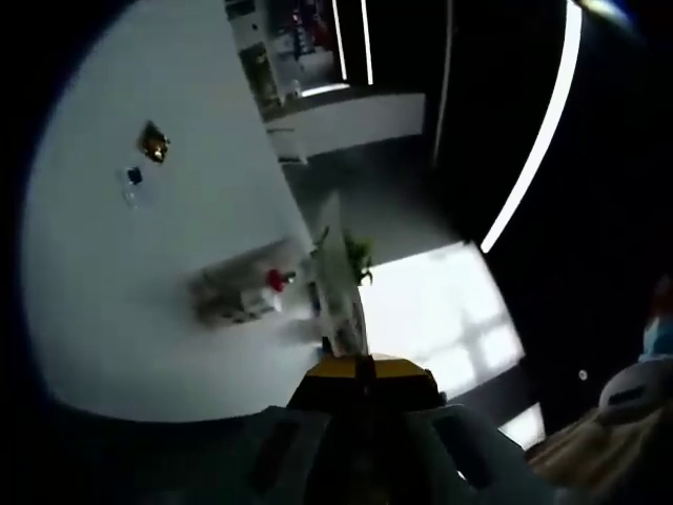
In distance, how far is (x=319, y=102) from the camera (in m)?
2.269

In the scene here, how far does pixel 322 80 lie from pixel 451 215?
4463 mm

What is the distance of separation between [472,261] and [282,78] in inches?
137.50

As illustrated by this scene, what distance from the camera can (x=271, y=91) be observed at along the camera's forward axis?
2.932m

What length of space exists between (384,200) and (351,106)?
4.584 feet

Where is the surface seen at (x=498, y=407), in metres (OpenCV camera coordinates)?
(1.554, 1.641, 1.662)

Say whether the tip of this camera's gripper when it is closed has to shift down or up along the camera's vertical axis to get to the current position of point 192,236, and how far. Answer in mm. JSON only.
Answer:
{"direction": "up", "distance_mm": 88}

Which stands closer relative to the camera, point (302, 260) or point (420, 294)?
point (302, 260)

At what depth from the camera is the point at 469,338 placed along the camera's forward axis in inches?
84.67

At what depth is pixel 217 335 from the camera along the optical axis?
0.967 feet

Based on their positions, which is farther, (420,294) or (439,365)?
(420,294)

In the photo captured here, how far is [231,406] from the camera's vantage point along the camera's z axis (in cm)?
25.0

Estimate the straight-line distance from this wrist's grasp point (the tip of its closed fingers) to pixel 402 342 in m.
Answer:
2.328

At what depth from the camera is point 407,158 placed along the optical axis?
136.17 inches

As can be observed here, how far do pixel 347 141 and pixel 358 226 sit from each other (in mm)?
1209

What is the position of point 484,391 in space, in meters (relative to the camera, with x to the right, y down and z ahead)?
(1.371, 1.445, 1.806)

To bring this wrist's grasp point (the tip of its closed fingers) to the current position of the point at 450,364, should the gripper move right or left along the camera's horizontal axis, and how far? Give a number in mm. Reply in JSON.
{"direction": "right", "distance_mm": 994}

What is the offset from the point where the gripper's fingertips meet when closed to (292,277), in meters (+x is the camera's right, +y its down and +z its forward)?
(-0.099, -0.021, 0.214)

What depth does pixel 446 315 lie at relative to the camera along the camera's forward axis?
2.324 m

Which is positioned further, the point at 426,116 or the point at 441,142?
the point at 441,142

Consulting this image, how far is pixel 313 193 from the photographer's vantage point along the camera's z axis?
10.476ft

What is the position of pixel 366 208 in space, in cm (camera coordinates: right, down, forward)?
(11.9, -69.1, 304.1)

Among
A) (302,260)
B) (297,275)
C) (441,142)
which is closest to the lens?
(297,275)

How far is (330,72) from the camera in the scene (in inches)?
154.89

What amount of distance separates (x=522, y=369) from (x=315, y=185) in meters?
3.789

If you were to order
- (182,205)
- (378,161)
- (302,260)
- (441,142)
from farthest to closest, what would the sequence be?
(378,161)
(441,142)
(302,260)
(182,205)

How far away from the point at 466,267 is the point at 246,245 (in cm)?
264.5
